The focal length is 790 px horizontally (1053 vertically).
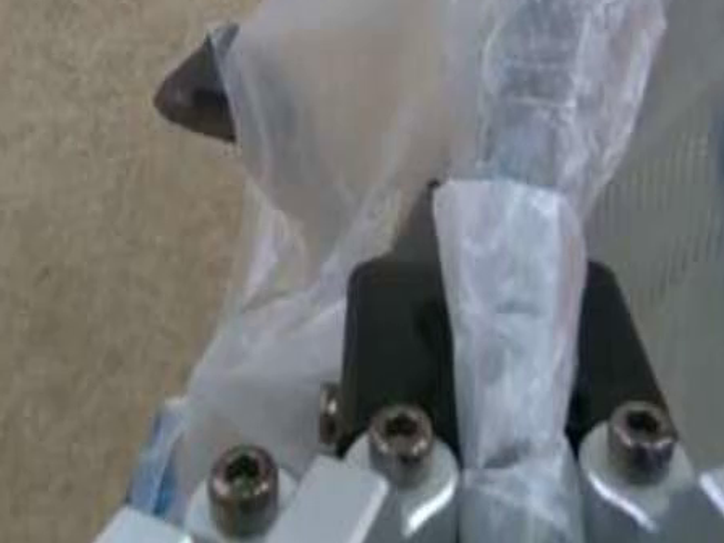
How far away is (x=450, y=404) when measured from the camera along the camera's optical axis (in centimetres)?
10.7

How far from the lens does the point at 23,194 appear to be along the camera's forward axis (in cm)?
41.5

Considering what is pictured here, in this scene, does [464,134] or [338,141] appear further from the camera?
[338,141]

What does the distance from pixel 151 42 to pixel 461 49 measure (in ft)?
1.279

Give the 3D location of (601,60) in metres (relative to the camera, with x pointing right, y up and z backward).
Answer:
(0.033, 0.022, -0.109)

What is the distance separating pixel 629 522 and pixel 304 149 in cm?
11.1

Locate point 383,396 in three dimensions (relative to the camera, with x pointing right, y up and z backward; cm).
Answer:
(0.3, -1.2, -10.6)

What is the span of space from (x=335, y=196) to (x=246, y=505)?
0.090 m

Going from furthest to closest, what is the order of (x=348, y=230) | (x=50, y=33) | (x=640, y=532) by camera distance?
(x=50, y=33)
(x=348, y=230)
(x=640, y=532)

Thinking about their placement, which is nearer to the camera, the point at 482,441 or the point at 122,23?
the point at 482,441

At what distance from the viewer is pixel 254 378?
14.8 cm

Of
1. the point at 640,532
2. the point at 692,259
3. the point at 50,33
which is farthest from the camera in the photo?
the point at 50,33

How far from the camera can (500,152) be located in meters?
0.107

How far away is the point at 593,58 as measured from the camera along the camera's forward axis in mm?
108

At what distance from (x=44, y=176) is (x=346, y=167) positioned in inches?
11.66

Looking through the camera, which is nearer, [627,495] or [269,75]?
[627,495]

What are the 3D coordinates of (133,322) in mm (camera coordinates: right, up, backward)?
(-112, -19, -398)

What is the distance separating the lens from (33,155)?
424 millimetres

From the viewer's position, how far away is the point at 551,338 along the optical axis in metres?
0.101

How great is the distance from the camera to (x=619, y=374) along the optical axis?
110 millimetres

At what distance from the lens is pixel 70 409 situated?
0.375m

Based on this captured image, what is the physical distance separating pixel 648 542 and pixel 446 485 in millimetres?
24
